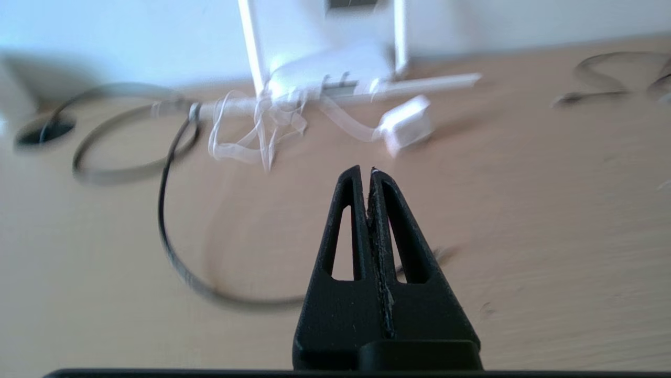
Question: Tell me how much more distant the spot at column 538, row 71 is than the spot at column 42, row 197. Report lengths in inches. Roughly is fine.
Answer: Depth difference is 6in.

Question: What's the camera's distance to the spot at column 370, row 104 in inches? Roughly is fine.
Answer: Its depth is about 21in.

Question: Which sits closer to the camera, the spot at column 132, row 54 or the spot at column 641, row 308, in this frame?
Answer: The spot at column 641, row 308 is in front.

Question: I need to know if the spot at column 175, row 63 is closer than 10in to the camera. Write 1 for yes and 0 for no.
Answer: 0

